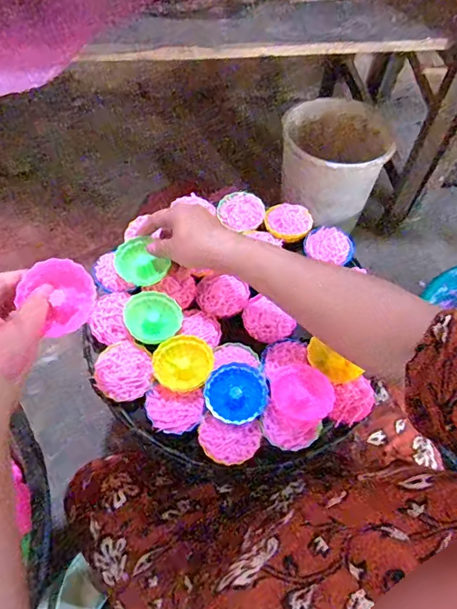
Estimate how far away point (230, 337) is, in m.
0.488
